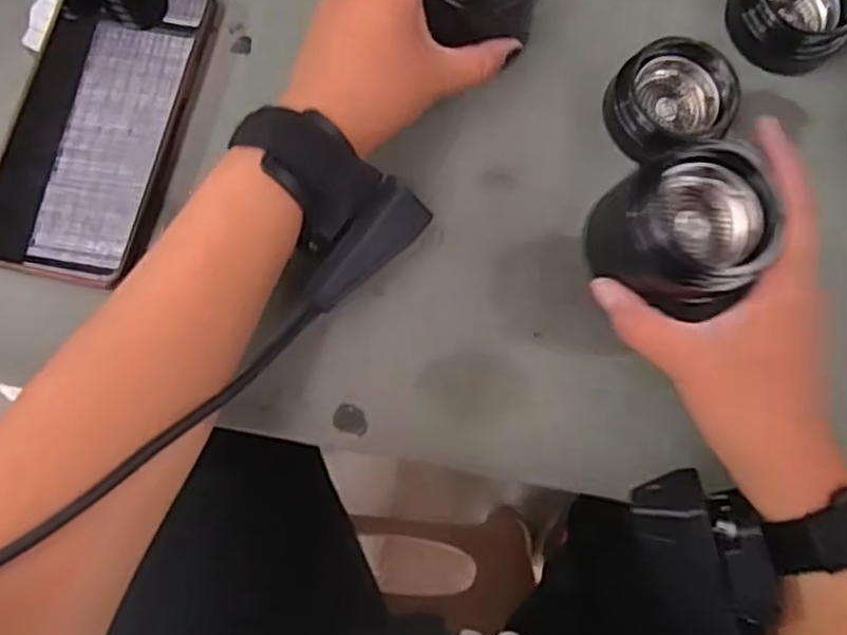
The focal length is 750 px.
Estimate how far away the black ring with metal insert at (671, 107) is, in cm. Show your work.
Opposite edges: (603, 120), (738, 77)
Physical size ≈ 7.2 cm
Size in pixels = √((738 − 603)² + (120 − 77)²) = 142 px
Distance = focal length × physical size ÷ size in pixels = 750 × 7.2 ÷ 142 = 38.0 cm
